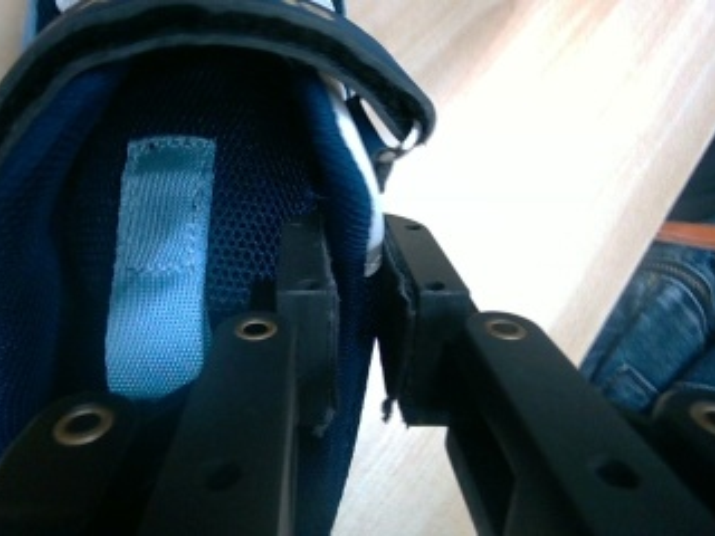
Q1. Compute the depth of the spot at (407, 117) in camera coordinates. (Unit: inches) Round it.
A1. 4 in.

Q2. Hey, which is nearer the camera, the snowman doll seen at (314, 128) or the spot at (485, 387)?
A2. I don't see the snowman doll anywhere in the frame.

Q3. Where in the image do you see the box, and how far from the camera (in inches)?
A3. The camera can't see the box from here.

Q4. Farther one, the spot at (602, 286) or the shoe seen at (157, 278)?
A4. The spot at (602, 286).

